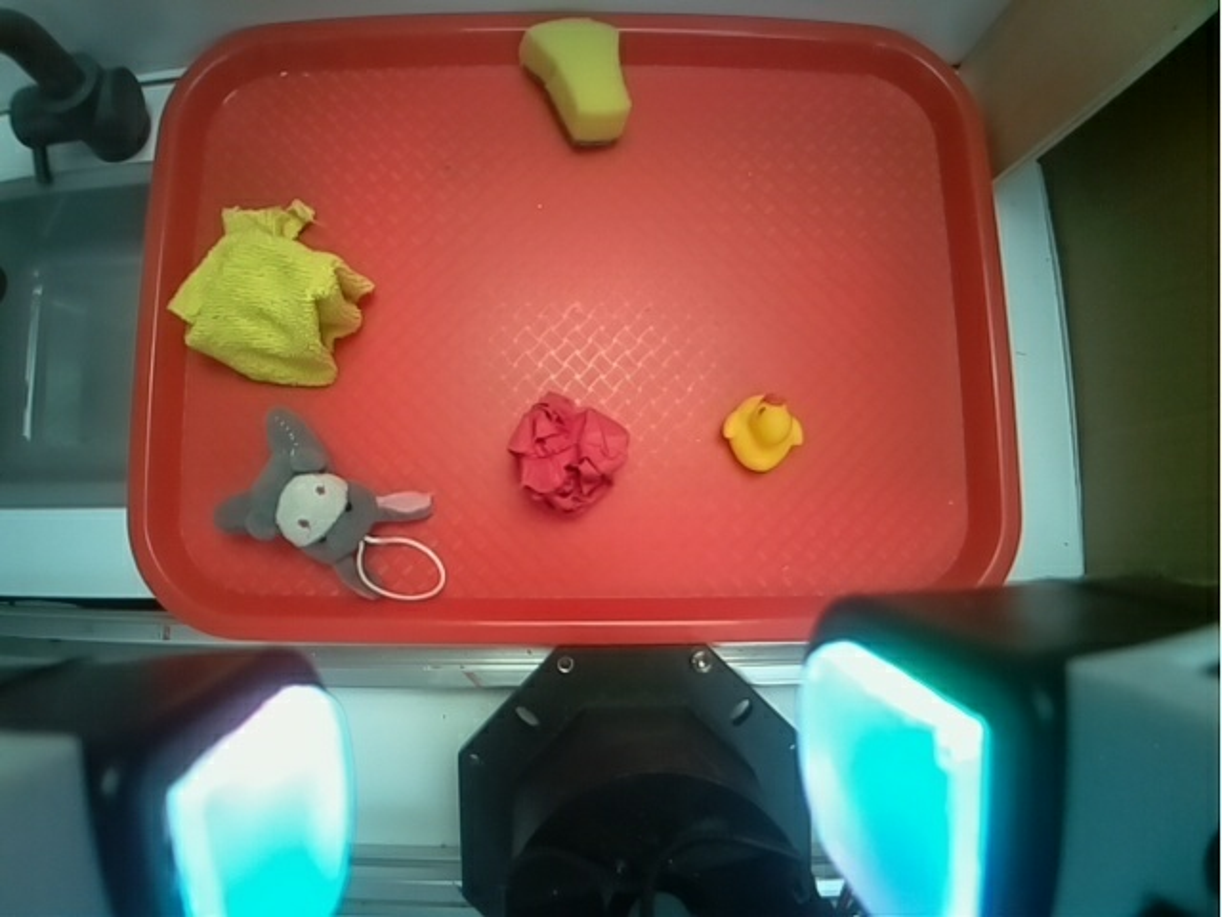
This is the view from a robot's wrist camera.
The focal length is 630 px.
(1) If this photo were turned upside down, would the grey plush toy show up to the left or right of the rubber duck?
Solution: right
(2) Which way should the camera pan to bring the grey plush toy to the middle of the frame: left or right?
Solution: left
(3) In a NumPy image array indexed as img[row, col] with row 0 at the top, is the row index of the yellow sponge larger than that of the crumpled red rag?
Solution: no
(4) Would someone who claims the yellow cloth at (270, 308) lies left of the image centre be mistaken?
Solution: no
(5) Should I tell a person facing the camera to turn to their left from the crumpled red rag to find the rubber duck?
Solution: yes
